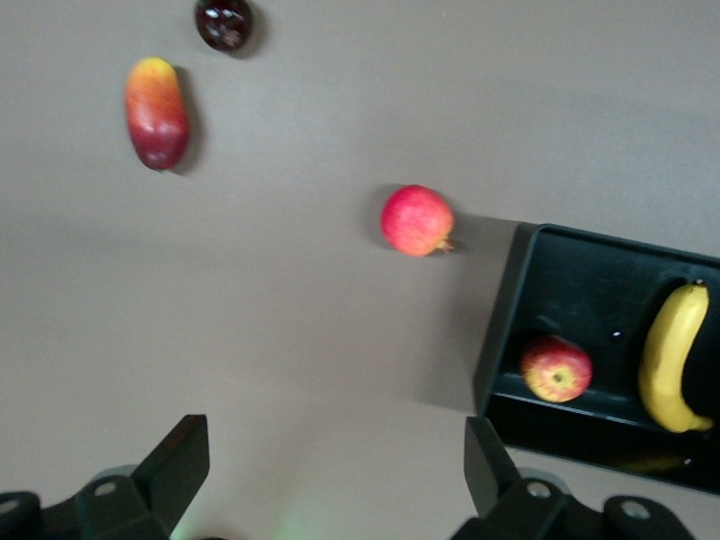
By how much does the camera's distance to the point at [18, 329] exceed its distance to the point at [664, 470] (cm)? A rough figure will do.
15 cm.
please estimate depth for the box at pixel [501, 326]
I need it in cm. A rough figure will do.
46 cm.
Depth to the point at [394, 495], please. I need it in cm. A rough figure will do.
62 cm.
